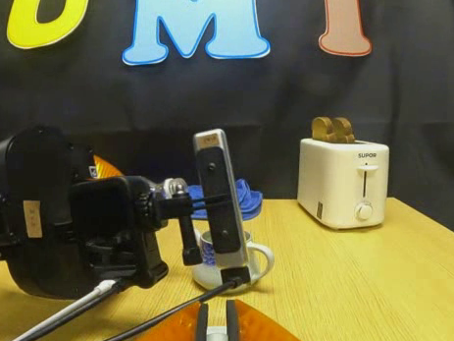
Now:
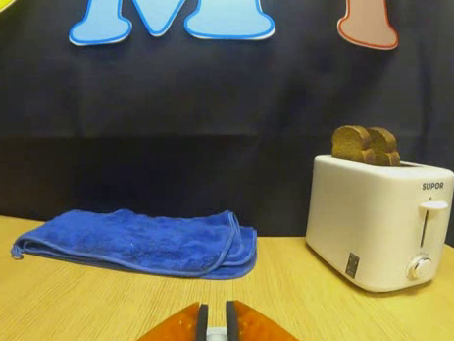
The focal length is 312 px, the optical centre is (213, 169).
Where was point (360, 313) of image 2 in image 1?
[322, 238]
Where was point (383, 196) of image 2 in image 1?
[335, 162]
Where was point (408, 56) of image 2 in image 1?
[381, 59]
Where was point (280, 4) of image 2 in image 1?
[275, 25]
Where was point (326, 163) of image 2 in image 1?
[306, 144]
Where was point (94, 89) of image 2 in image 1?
[144, 97]
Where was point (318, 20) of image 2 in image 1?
[304, 35]
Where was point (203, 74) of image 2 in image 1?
[221, 84]
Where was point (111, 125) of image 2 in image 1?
[158, 121]
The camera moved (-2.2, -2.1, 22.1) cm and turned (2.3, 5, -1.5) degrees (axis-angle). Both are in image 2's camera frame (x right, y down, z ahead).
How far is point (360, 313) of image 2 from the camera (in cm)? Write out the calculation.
Same point in image 1: (322, 238)
Lens distortion: too large to triangulate
Depth by eye ≈ 27.3 cm
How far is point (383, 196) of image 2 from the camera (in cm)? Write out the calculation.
Same point in image 1: (335, 162)
Lens distortion: too large to triangulate
Depth by eye ≈ 29.8 cm
